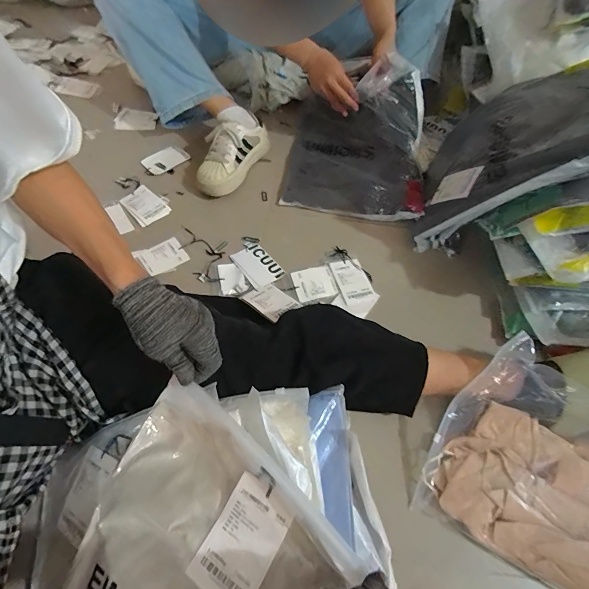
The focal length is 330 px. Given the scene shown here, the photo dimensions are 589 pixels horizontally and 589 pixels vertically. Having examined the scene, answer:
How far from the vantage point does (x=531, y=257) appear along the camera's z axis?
1.870 feet

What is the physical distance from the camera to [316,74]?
0.759m

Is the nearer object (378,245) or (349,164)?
(378,245)

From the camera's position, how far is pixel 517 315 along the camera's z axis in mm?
614

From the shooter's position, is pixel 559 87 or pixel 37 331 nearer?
pixel 37 331

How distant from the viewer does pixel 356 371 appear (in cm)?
45.6

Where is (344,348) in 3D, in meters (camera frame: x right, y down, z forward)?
(0.072, 0.078, 0.479)

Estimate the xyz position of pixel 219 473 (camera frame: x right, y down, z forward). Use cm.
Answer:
(-8.0, 19.0, 35.3)

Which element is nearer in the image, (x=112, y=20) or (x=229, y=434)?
(x=229, y=434)

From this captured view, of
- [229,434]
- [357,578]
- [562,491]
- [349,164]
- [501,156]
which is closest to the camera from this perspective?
[357,578]

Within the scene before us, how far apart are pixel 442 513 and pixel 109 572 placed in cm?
42.4

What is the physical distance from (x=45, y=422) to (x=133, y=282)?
23.0 cm

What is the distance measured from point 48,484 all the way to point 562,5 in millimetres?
1293

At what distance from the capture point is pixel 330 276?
66.8 centimetres

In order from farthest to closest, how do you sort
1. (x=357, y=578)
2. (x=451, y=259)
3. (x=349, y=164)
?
1. (x=349, y=164)
2. (x=451, y=259)
3. (x=357, y=578)

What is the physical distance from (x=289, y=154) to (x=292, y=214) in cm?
21.0

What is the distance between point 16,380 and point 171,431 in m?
0.196

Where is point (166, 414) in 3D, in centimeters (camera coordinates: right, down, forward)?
(-14.6, 13.6, 37.7)

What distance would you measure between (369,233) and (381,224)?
4.2 centimetres

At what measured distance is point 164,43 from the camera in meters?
0.752

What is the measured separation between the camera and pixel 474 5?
3.005ft

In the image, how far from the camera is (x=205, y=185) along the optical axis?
74.0 centimetres

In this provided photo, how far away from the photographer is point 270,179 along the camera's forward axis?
815mm
